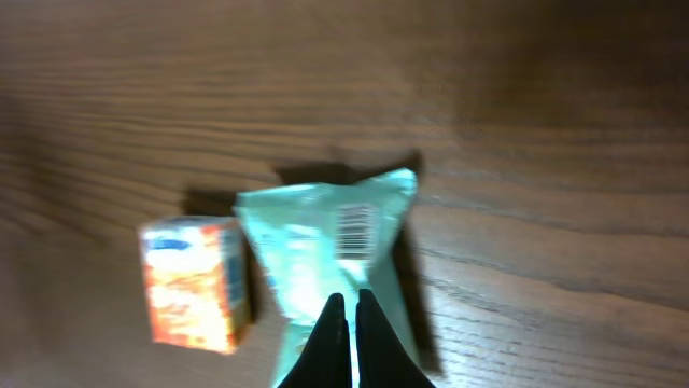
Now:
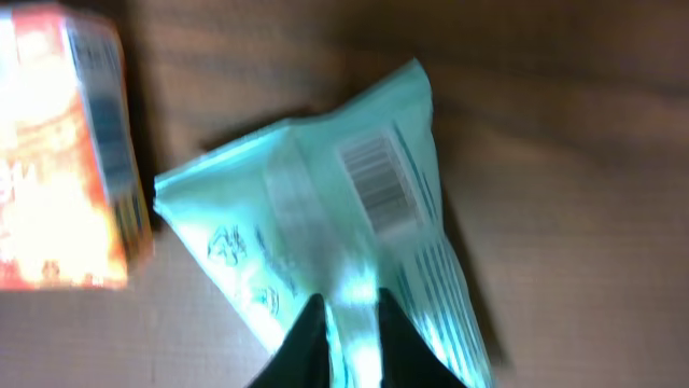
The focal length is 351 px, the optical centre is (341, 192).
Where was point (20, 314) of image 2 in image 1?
[183, 354]
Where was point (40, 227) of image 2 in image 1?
[198, 321]
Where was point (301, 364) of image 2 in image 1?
on the gripper
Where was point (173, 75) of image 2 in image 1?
hidden
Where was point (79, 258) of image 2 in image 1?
[213, 338]
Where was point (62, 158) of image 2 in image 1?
[209, 290]
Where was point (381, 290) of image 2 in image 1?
on the gripper
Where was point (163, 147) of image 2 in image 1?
[258, 275]
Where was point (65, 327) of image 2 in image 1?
[203, 367]
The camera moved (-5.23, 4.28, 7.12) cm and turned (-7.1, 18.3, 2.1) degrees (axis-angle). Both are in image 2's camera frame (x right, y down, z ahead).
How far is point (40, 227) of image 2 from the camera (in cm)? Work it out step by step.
In image 1: (198, 321)
Lens distortion: small
Corrected for the turn = (198, 321) rotated by (7.1, -18.3, -2.1) degrees = (58, 303)
Shift in y = 303 - 227 = 76 px
Pixels from centre = 303 - 192 = 111 px
Depth = (focal length * move down - pixels from centre * move ahead) / shift = (351 * 4.28 - 111 * 7.12) / 76 = (1502.28 - 790.32) / 76 = 711.96 / 76 = 9.4 cm
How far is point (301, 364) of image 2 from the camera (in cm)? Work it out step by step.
In image 1: it moves with the camera, so can't triangulate
Depth ~ 6.0 cm
